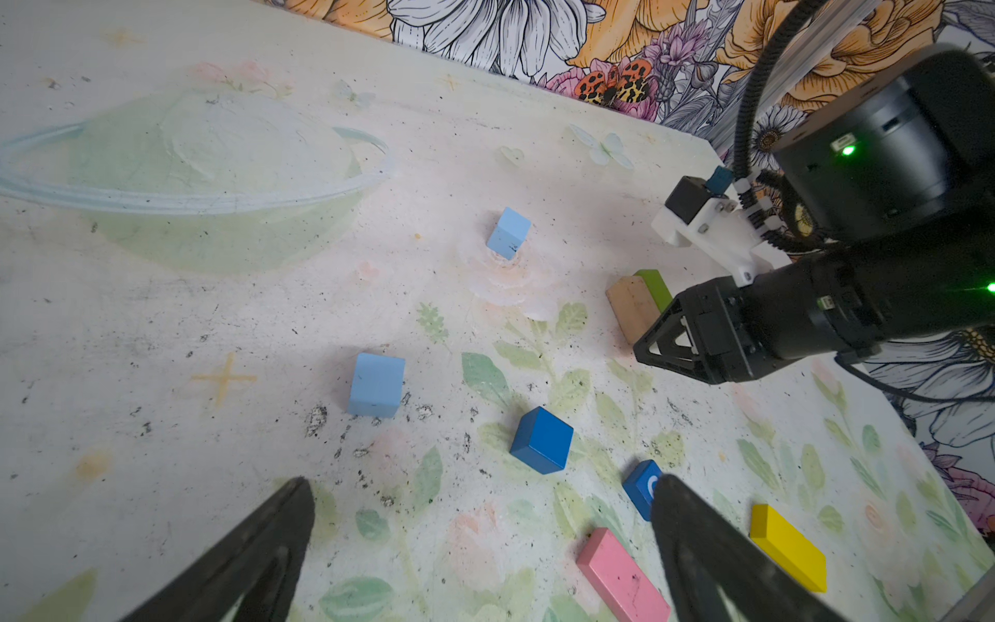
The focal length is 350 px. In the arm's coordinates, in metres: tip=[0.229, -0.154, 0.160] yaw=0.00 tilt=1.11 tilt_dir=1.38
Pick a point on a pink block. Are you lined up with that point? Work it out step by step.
Pink block: at (609, 568)
Spot straight below the gripper: (391, 533)
Offset right in the picture ≈ 0.143 m
Offset up in the picture ≈ -0.018 m
Picture right, in the arm's axes = (cos(yaw), sin(yaw)) = (cos(0.00), sin(0.00)) = (1.000, 0.000)
Picture up, in the arm's axes = (-sin(yaw), cos(yaw)) = (0.000, 1.000)
Move = offset right · picture right + offset up · picture up = 0.143 · (1.000, 0.000) + (-0.018) · (0.000, 1.000) = (0.143, -0.018) m
New position = tip + move = (0.229, -0.154) + (0.143, -0.018) = (0.372, -0.172) m
Distance to move = √(0.143² + (-0.018)²) = 0.144 m
Lined up (within 0.02 m)? 0.144 ≥ 0.02, so no
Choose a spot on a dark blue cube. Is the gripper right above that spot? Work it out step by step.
Dark blue cube: at (544, 437)
Spot straight below the gripper: (391, 533)
Offset right in the picture ≈ 0.092 m
Offset up in the picture ≈ 0.053 m
Picture right, in the arm's axes = (cos(yaw), sin(yaw)) = (cos(0.00), sin(0.00)) = (1.000, 0.000)
Picture up, in the arm's axes = (-sin(yaw), cos(yaw)) = (0.000, 1.000)
Move = offset right · picture right + offset up · picture up = 0.092 · (1.000, 0.000) + 0.053 · (0.000, 1.000) = (0.092, 0.053) m
New position = tip + move = (0.229, -0.154) + (0.092, 0.053) = (0.321, -0.101) m
Distance to move = √(0.092² + 0.053²) = 0.106 m
Lined up (within 0.02 m)? 0.106 ≥ 0.02, so no
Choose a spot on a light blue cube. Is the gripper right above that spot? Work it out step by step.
Light blue cube: at (378, 379)
Spot straight below the gripper: (391, 533)
Offset right in the picture ≈ -0.024 m
Offset up in the picture ≈ 0.076 m
Picture right, in the arm's axes = (cos(yaw), sin(yaw)) = (cos(0.00), sin(0.00)) = (1.000, 0.000)
Picture up, in the arm's axes = (-sin(yaw), cos(yaw)) = (0.000, 1.000)
Move = offset right · picture right + offset up · picture up = -0.024 · (1.000, 0.000) + 0.076 · (0.000, 1.000) = (-0.024, 0.076) m
New position = tip + move = (0.229, -0.154) + (-0.024, 0.076) = (0.205, -0.078) m
Distance to move = √((-0.024)² + 0.076²) = 0.080 m
Lined up (within 0.02 m)? 0.080 ≥ 0.02, so no
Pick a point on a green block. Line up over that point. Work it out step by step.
Green block: at (651, 275)
Spot straight below the gripper: (391, 533)
Offset right in the picture ≈ 0.241 m
Offset up in the picture ≈ 0.223 m
Picture right, in the arm's axes = (cos(yaw), sin(yaw)) = (cos(0.00), sin(0.00)) = (1.000, 0.000)
Picture up, in the arm's axes = (-sin(yaw), cos(yaw)) = (0.000, 1.000)
Move = offset right · picture right + offset up · picture up = 0.241 · (1.000, 0.000) + 0.223 · (0.000, 1.000) = (0.241, 0.223) m
New position = tip + move = (0.229, -0.154) + (0.241, 0.223) = (0.470, 0.069) m
Distance to move = √(0.241² + 0.223²) = 0.328 m
Already lined up (within 0.02 m)? 0.328 ≥ 0.02, so no
